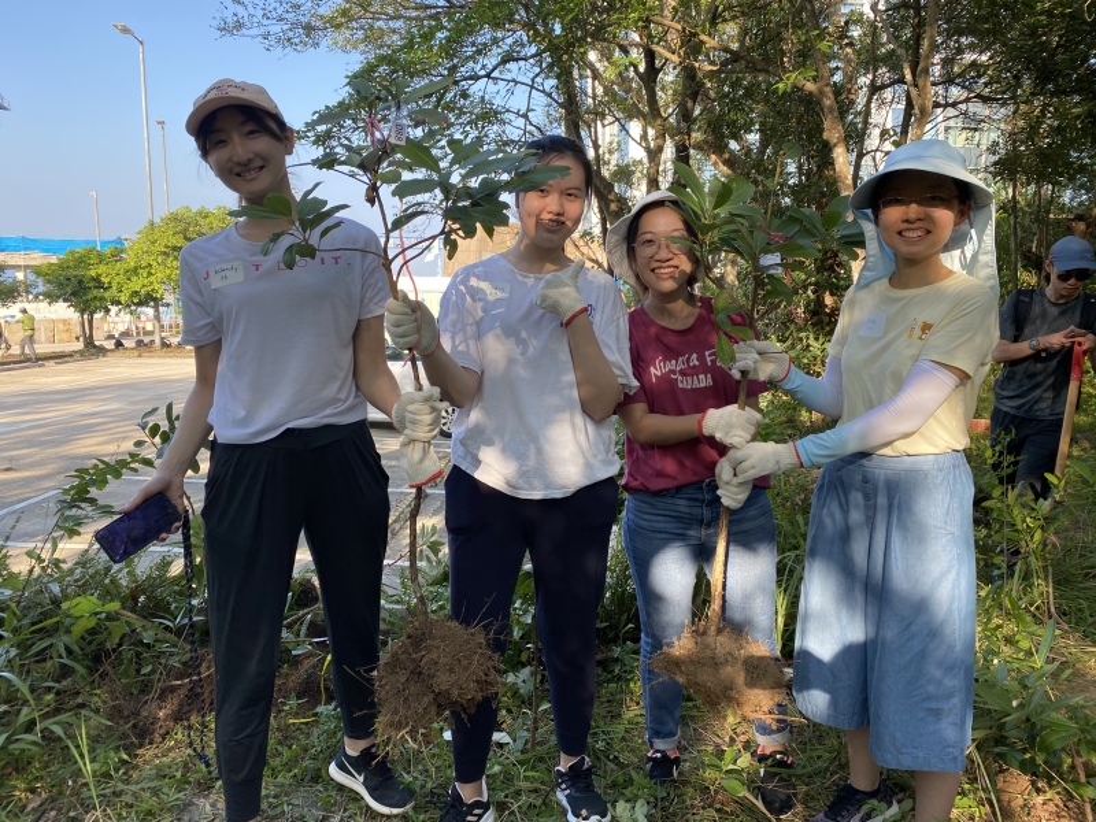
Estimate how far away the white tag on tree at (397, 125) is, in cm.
147.1
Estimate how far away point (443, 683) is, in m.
1.604
